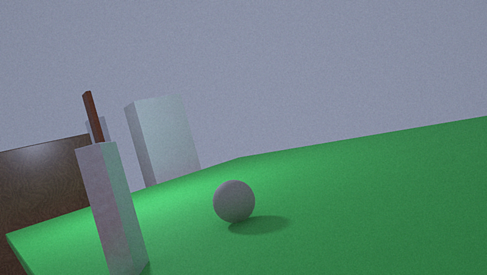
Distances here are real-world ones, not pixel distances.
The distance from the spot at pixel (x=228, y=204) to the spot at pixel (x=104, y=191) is 18.1 cm.
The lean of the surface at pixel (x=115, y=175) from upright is 0°.
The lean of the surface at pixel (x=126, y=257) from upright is 0°.
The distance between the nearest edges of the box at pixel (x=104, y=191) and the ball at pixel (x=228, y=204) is 11.5 cm.
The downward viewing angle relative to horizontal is 1°.
